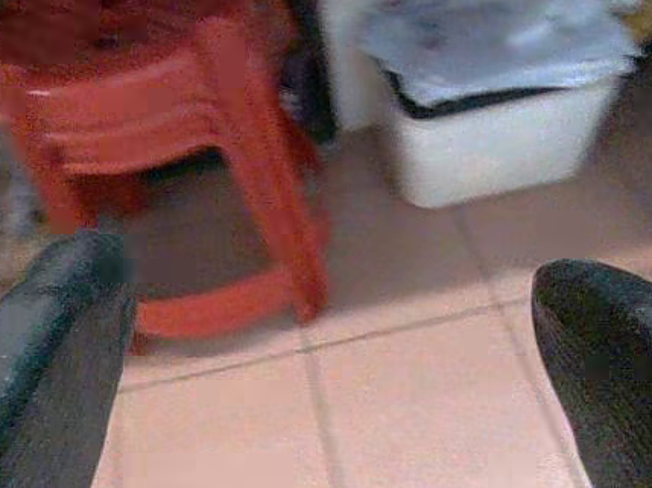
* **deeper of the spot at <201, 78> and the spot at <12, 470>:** The spot at <201, 78>
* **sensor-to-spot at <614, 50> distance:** 0.822 m
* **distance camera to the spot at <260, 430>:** 0.840 m
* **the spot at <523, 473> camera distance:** 0.773 m
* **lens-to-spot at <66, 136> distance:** 0.603 m
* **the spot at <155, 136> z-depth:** 0.611 m
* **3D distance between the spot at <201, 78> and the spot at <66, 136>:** 0.148 m
